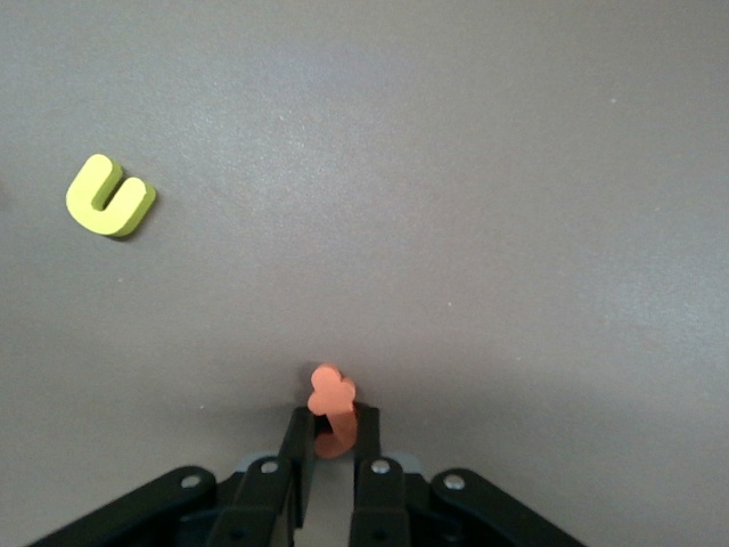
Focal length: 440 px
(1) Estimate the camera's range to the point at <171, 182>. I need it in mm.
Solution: 161 mm
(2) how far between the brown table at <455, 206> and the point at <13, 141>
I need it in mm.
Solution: 163 mm
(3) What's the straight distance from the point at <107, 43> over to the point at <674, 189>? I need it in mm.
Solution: 218 mm
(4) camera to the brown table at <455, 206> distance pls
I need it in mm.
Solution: 162 mm
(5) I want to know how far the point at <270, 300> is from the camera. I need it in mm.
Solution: 161 mm
